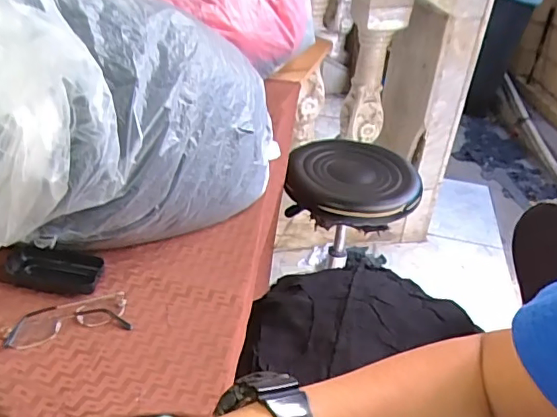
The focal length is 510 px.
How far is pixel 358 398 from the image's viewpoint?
0.309 meters

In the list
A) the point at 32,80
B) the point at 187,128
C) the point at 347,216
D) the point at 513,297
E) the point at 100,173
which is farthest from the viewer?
the point at 513,297

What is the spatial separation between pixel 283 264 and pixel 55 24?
121.2 centimetres

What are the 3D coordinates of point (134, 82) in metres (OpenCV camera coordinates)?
(-0.151, -0.133, 0.526)

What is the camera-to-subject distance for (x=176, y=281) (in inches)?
23.86

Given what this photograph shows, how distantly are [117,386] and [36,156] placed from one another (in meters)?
0.235

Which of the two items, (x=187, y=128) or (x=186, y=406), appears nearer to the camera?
(x=186, y=406)

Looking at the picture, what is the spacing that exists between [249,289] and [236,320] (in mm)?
52

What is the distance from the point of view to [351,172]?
1.179 metres

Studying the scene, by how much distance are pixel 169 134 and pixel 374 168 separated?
0.728 metres

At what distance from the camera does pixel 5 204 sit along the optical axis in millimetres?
508

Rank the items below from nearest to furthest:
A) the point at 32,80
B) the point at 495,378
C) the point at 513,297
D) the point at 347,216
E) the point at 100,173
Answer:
the point at 495,378
the point at 32,80
the point at 100,173
the point at 347,216
the point at 513,297

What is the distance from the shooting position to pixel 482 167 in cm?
223.1

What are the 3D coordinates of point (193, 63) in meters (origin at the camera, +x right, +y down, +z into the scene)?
(-0.100, -0.170, 0.593)

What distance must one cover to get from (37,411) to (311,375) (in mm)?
350

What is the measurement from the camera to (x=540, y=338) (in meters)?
0.295

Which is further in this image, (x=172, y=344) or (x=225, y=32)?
(x=225, y=32)

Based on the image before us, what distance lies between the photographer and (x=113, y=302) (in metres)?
0.567

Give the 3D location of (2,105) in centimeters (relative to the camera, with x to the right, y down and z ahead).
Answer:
(-25.0, -9.3, 44.8)

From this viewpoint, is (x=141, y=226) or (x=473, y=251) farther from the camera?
(x=473, y=251)

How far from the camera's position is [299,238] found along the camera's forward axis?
5.416ft

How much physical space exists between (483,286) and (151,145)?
1.422 meters

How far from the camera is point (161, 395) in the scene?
1.578 feet
